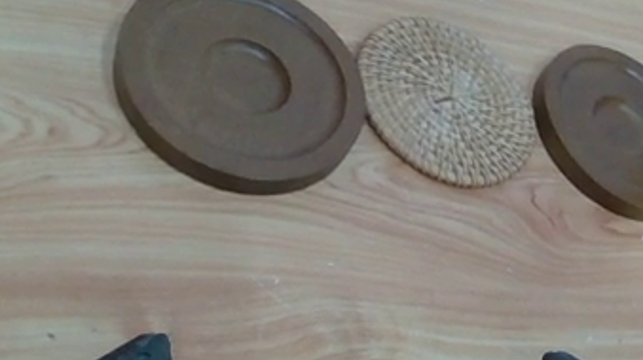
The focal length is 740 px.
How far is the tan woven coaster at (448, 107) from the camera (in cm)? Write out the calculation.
True span ≈ 9.8 cm
Opposite edges: (373, 32), (514, 173)
Apparent span = √((514 − 373)² + (173 − 32)²) = 199 px
Distance = focal length × true span ÷ apparent span = 740 × 9.8 ÷ 199 = 36.4 cm
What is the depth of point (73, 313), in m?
0.257
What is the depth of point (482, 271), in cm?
33.6
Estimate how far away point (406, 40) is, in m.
0.371
